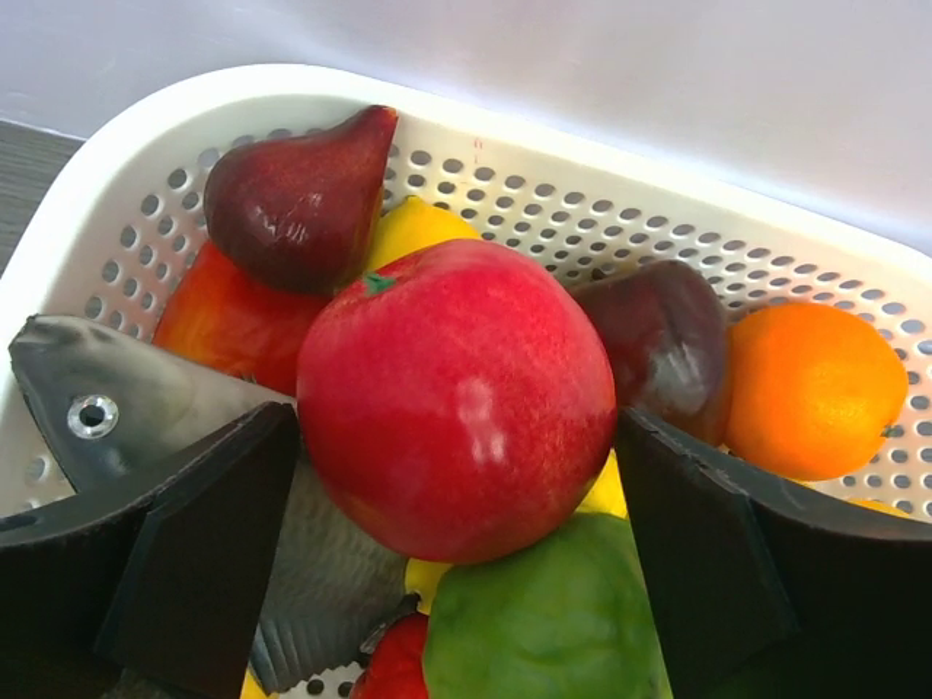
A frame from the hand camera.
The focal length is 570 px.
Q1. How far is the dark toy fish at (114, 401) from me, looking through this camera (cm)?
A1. 13.1

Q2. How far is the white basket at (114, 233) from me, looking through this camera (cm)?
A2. 16.1

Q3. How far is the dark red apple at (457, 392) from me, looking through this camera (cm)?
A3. 11.7

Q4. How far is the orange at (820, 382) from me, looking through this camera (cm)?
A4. 21.8

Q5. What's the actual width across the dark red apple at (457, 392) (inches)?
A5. 2.9

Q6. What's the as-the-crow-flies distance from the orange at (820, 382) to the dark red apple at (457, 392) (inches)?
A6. 6.7

